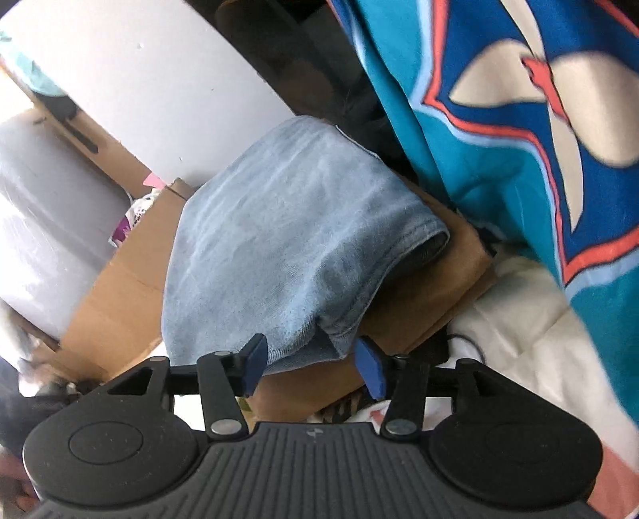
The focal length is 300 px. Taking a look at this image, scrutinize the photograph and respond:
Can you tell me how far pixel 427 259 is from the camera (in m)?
0.193

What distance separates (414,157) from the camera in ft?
0.755

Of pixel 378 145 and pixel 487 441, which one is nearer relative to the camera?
pixel 487 441

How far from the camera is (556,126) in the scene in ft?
0.298

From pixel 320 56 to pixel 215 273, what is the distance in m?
0.482

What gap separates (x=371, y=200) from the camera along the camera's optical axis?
21.6 centimetres

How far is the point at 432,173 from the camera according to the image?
0.226m

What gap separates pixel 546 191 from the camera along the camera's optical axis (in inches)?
4.96

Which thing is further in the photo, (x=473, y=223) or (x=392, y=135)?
(x=392, y=135)

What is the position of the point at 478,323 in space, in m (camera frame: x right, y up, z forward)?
(0.127, -0.043, 0.212)

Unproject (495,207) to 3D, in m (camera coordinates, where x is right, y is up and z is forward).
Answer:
(0.128, 0.045, 0.187)

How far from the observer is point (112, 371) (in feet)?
2.520

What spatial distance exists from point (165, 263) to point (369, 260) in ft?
1.527

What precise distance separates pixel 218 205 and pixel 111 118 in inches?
10.88

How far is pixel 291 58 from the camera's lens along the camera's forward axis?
1.691 feet

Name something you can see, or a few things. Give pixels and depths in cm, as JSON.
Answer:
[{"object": "white panel", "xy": [160, 92], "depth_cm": 35.7}]

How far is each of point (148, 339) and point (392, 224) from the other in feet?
2.322

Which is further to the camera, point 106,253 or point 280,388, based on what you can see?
point 106,253
